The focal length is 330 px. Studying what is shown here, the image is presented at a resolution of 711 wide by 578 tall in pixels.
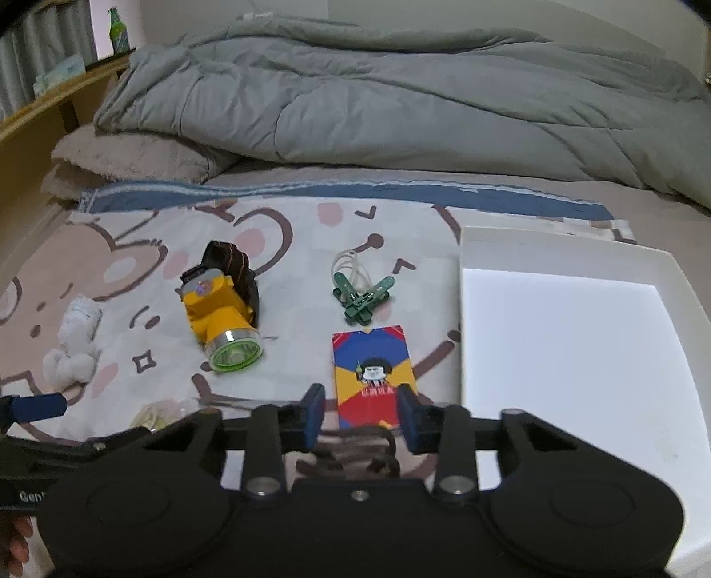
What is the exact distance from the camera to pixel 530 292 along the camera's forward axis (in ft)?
0.986

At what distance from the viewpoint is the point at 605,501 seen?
4.2 centimetres

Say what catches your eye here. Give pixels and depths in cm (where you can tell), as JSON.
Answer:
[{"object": "cartoon-bear printed sheet", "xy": [289, 248], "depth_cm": 35.4}, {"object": "dark brown coiled cord", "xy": [356, 448]}, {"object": "shallow white cardboard box", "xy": [578, 356], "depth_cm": 24.6}]

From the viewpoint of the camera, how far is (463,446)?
0.071m

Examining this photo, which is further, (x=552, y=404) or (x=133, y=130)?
(x=133, y=130)

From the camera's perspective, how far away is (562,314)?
279mm

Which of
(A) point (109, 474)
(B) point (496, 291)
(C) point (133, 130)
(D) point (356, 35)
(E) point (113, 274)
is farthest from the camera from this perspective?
(D) point (356, 35)

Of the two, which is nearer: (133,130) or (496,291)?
(496,291)

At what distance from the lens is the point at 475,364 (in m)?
0.256

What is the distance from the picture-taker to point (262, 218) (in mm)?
382

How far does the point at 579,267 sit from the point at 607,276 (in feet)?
0.138

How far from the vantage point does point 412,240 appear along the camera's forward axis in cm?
35.0

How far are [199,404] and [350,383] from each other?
128mm

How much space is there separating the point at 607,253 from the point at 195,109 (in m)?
0.648

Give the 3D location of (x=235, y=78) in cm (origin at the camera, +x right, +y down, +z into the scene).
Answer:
(-24.0, -43.4, 47.9)

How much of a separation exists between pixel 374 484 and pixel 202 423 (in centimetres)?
5.0

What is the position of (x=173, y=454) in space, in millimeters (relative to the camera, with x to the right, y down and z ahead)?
(-43, 33, 60)

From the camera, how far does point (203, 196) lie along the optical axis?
46.2 centimetres
